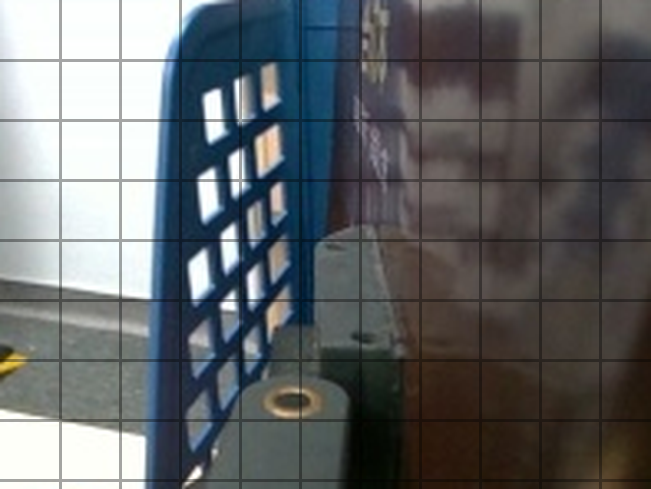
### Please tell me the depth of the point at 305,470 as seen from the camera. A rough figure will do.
Depth: 0.07m.

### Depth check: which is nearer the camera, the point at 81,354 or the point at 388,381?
It's the point at 388,381.

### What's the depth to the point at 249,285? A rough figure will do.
It's roughly 0.22m from the lens.

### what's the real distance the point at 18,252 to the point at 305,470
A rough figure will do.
Looks like 1.86m.

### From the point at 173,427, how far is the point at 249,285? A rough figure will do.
My estimate is 0.06m.

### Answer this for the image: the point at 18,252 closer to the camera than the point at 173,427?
nope

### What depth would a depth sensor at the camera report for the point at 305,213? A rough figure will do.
Somewhere near 0.24m.

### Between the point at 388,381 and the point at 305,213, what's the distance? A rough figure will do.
0.16m

